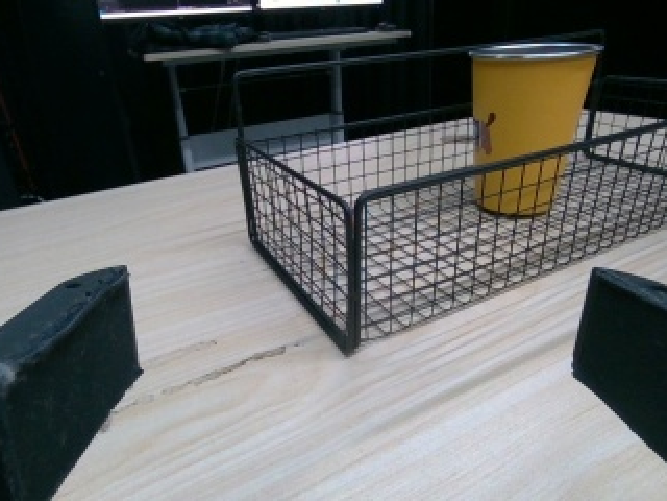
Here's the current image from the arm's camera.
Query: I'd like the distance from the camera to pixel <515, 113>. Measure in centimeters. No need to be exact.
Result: It's about 31 centimeters away.
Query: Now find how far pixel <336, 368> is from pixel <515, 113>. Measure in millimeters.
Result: Looks like 214 millimeters.
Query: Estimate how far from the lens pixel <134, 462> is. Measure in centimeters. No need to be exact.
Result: 17 centimeters or so.
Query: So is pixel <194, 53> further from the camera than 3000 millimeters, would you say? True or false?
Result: false
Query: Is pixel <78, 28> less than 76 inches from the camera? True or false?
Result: true
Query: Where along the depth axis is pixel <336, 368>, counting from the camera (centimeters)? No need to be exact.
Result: Roughly 21 centimeters from the viewpoint.
